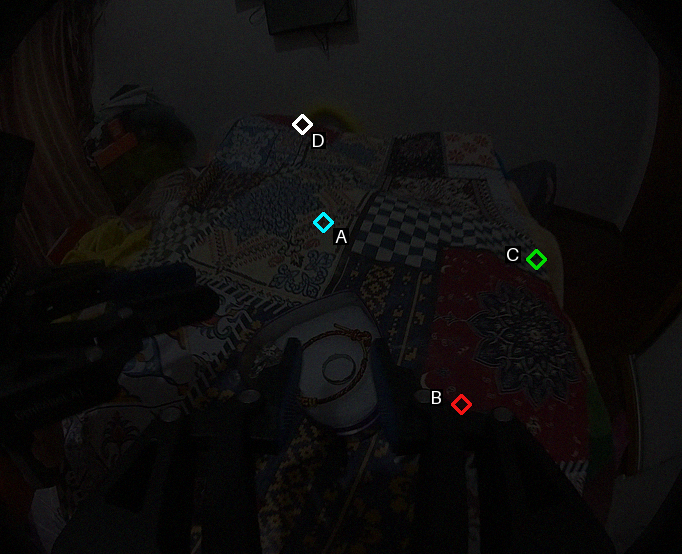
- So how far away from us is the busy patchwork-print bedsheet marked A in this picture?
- 27.9 cm
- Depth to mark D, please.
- 61.9 cm
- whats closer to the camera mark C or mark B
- mark B
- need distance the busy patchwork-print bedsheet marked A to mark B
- 21.8 cm
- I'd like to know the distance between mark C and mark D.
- 63.4 cm
